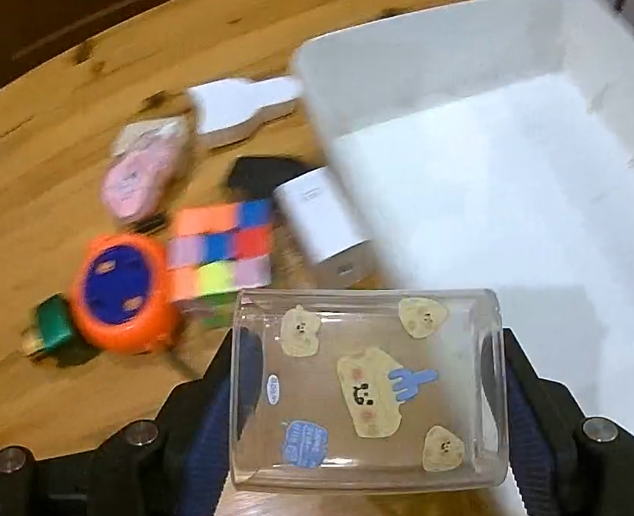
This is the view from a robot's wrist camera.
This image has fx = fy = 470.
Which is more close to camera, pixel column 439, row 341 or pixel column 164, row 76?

pixel column 439, row 341

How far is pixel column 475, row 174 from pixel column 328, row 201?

12.2 cm

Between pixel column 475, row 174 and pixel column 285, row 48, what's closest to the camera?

pixel column 475, row 174

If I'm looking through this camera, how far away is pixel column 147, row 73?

40.0 cm

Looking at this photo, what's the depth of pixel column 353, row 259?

26.2 cm

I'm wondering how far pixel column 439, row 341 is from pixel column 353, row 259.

16.1 cm

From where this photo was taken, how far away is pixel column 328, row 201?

26.2 cm

